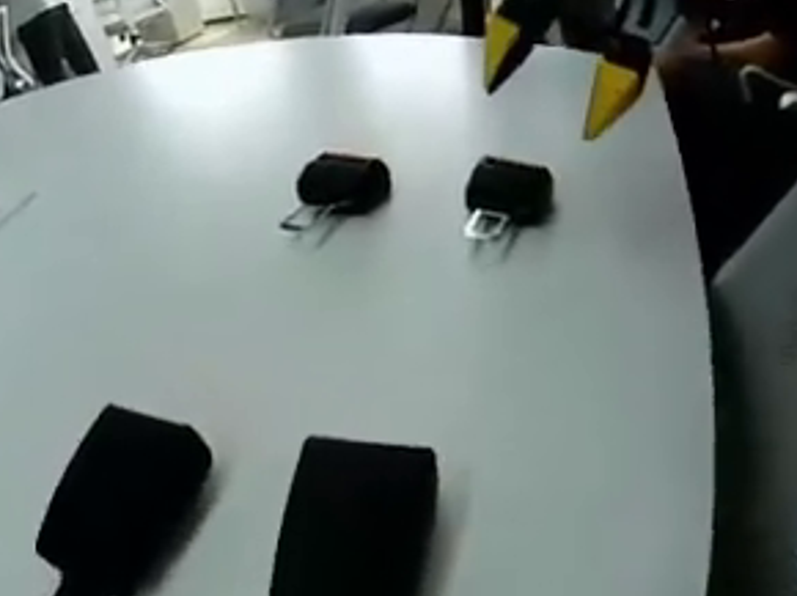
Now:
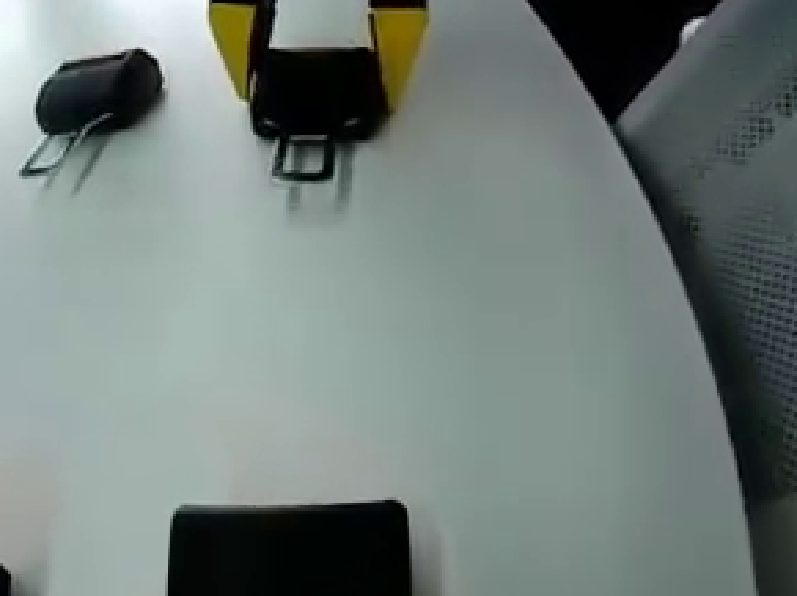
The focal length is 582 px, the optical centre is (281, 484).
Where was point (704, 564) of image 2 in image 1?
[671, 581]
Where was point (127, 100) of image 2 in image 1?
[364, 195]
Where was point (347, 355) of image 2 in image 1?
[462, 391]
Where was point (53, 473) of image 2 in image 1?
[258, 414]
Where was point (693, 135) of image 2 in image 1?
[767, 290]
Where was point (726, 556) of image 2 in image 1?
[691, 582]
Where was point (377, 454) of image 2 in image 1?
[463, 451]
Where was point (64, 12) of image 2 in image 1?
[323, 97]
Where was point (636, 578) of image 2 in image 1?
[613, 572]
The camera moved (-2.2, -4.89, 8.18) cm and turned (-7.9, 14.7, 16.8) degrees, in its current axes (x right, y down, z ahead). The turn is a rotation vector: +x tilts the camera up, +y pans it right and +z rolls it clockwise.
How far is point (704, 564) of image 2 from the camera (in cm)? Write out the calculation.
In image 1: (671, 581)
Lens distortion: too large to triangulate
Estimated depth ~ 12.9 cm
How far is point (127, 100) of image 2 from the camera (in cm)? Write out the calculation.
In image 1: (364, 195)
Lens distortion: too large to triangulate
Estimated depth ~ 21.0 cm
